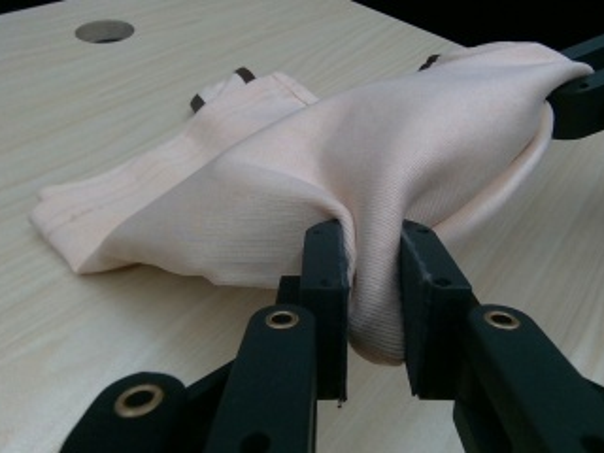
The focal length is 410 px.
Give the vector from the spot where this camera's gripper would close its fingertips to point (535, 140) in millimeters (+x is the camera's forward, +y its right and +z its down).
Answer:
(15, 58, -36)

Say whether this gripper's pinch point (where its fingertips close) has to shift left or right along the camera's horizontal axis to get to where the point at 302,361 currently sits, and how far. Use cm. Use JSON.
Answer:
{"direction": "left", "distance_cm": 1.7}

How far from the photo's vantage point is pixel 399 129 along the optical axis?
0.367ft

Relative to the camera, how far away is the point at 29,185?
251 mm

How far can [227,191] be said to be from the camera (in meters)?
0.131

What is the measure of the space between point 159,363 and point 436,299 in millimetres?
148

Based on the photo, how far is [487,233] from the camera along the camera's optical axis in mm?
240

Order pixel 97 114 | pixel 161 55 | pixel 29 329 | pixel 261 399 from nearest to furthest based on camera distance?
pixel 261 399
pixel 29 329
pixel 97 114
pixel 161 55

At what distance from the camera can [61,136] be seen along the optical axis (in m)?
0.283

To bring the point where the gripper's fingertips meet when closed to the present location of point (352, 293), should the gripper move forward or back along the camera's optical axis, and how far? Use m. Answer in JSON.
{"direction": "back", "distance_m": 0.018}

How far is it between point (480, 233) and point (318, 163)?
153mm

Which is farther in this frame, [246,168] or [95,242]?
[95,242]

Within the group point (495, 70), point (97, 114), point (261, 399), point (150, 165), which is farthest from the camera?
point (97, 114)

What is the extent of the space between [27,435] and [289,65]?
31.2 cm

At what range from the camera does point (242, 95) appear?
11.14 inches

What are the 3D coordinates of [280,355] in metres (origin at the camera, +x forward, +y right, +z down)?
(0.061, -0.003, 0.019)

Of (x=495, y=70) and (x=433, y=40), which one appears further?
(x=433, y=40)

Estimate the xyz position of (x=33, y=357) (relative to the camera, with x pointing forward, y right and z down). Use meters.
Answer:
(0.183, -0.115, 0.056)

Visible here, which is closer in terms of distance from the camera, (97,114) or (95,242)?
(95,242)

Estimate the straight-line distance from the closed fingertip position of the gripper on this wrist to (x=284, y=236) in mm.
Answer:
26

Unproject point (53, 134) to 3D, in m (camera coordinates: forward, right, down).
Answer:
(0.283, -0.165, -0.061)

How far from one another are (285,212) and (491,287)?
0.149 m

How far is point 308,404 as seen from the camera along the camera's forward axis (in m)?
0.052

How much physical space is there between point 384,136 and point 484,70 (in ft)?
0.196

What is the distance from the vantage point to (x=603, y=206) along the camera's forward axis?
25.9 centimetres

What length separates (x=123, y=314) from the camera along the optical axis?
197mm

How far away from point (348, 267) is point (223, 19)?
15.65 inches
